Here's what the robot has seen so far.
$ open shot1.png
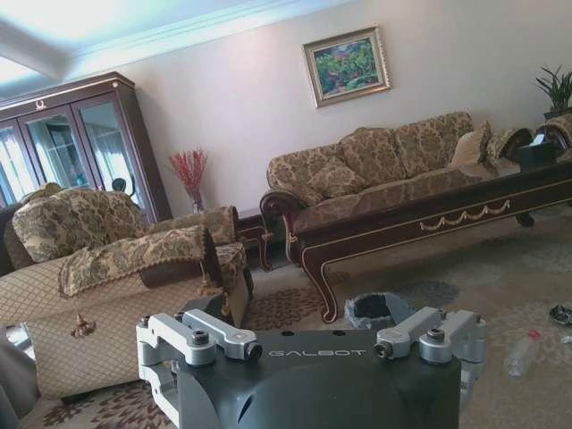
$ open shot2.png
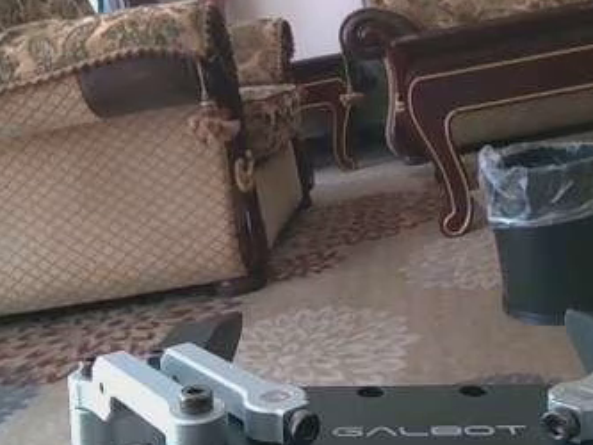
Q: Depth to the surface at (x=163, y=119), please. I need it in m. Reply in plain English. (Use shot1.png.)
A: Roughly 3.60 m.
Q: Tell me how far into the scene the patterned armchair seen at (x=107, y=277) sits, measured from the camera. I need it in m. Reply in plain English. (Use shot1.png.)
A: 1.36 m, roughly.
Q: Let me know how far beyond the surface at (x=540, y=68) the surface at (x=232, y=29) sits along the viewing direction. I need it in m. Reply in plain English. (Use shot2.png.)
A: Approximately 0.72 m.
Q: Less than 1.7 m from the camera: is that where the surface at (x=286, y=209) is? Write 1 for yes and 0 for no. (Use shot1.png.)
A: 0
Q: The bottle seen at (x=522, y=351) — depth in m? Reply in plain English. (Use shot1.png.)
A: That's 1.10 m.
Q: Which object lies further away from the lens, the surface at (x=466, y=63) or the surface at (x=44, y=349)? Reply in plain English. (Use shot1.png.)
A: Looks like the surface at (x=466, y=63).
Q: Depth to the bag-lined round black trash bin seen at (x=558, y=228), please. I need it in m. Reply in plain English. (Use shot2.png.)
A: It's about 1.06 m away.
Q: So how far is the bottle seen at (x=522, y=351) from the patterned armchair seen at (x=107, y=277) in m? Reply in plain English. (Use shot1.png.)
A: Close to 1.48 m.
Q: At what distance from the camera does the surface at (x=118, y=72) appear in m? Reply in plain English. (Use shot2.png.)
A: 1.40 m from the camera.
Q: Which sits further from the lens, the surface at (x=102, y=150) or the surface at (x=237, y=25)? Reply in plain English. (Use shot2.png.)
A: The surface at (x=237, y=25) sits farther back.
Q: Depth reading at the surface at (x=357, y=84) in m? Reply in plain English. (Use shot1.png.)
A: Close to 3.58 m.
